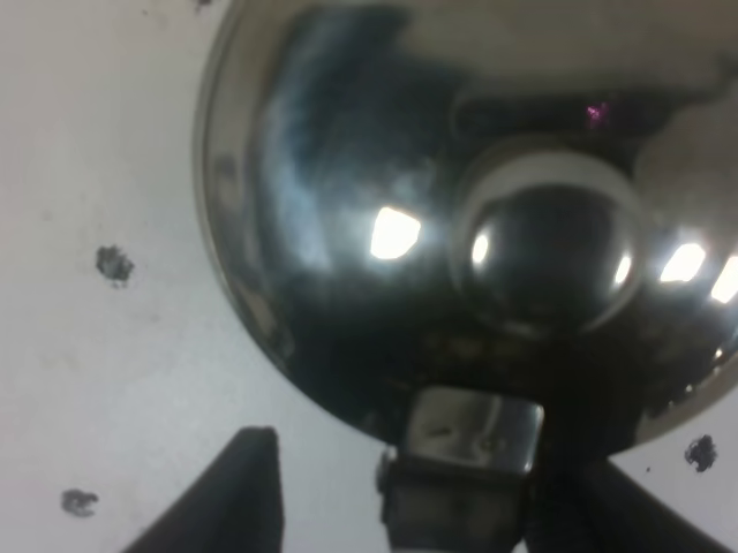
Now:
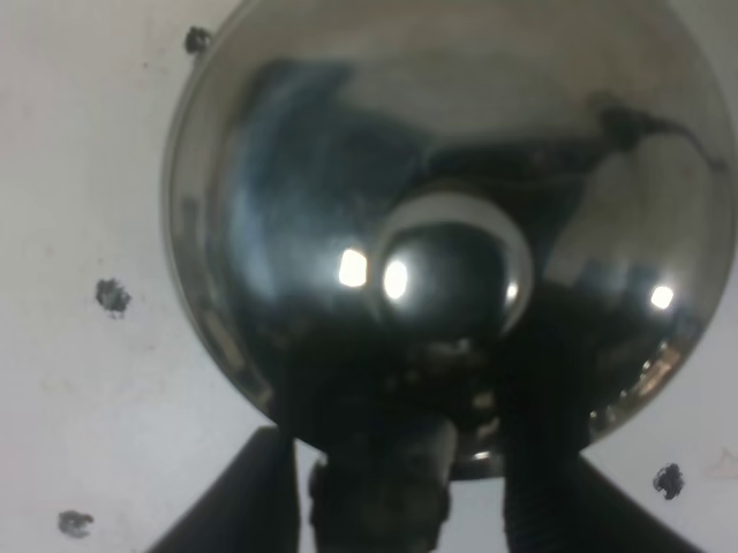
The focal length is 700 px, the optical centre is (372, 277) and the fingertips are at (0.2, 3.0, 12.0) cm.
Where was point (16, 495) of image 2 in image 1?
[17, 474]
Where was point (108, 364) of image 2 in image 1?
[112, 337]
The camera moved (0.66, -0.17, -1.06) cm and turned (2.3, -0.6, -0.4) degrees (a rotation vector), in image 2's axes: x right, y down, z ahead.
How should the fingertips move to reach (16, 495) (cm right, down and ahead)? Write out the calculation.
In image 1: (17, 474)
Lens distortion: small
With the camera's turn undone = (17, 474) rotated by (-2.3, 0.6, 0.4) degrees = (20, 501)
Parallax in y = 501 - 495 = 6 px, too small to triangulate
Depth ≈ 20.8 cm
Right of the camera ≈ -10.4 cm
Down from the camera ≈ 6.4 cm
Offset = (right, down, depth) - fingertips = (-10.4, 6.4, 20.8) - (0.2, 3.0, 12.0) = (-10.6, 3.4, 8.8) cm
Is that point where the fingertips would close? no
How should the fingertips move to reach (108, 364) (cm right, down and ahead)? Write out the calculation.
In image 1: (112, 337)
Lens distortion: small, but the parallax is too slight for a reliable depth
Depth ≈ 19.6 cm
Right of the camera = (x - centre x) · depth / focal length = (108 - 372) · 19.6 / 700 = -7.4 cm
Down from the camera = (y - centre y) · depth / focal length = (364 - 277) · 19.6 / 700 = 2.4 cm
Offset = (right, down, depth) - fingertips = (-7.4, 2.4, 19.6) - (0.2, 3.0, 12.0) = (-7.6, -0.6, 7.6) cm
Is that point where the fingertips would close? no
